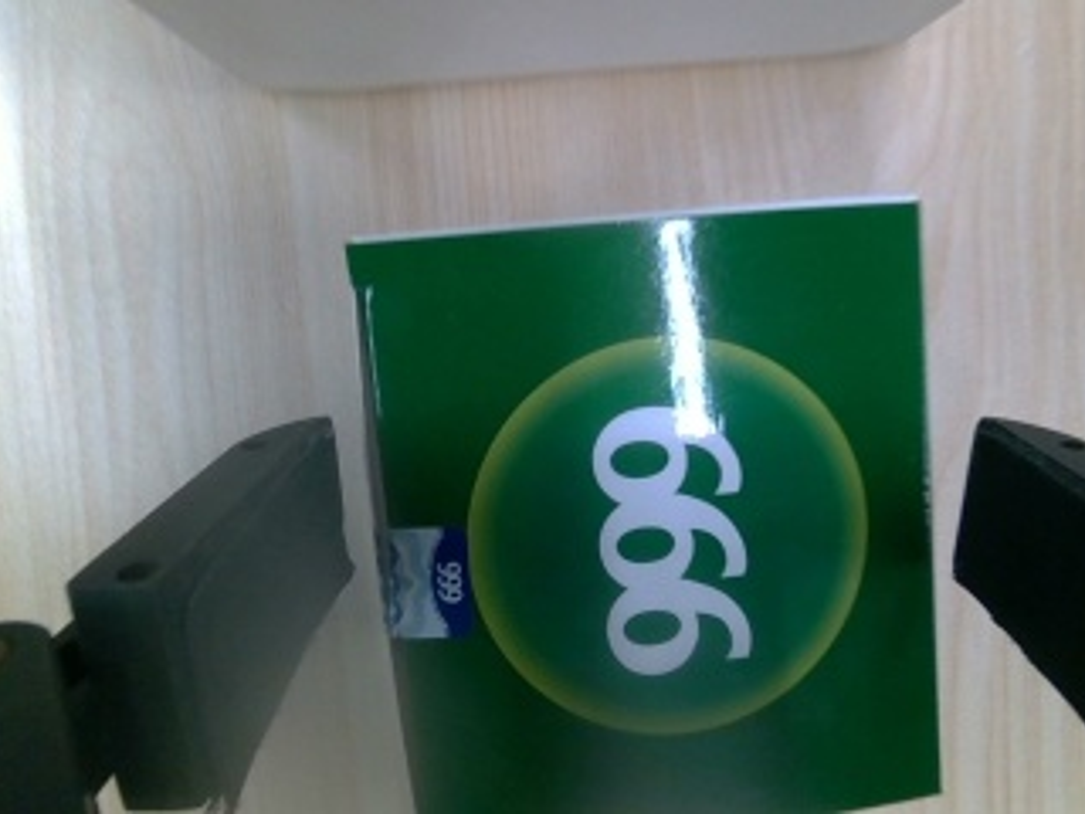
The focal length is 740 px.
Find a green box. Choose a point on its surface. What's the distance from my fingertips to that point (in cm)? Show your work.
Where the fingertips would meet: pixel (643, 449), depth ~ 11.2 cm
Green box: pixel (649, 374), depth ~ 9.8 cm
Forward = object depth - fingertip depth = 9.8 - 11.2 = -1.4 cm
Right of the fingertips ~ 0.0 cm
Down from the fingertips ~ -1.1 cm
Straight-line distance = sqrt(forward**2 + right**2 + down**2) = sqrt((-1.4)**2 + 0.0**2 + (-1.1)**2) = 1.8 cm
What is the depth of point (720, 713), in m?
0.103
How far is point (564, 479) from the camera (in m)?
0.099
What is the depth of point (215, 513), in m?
0.072
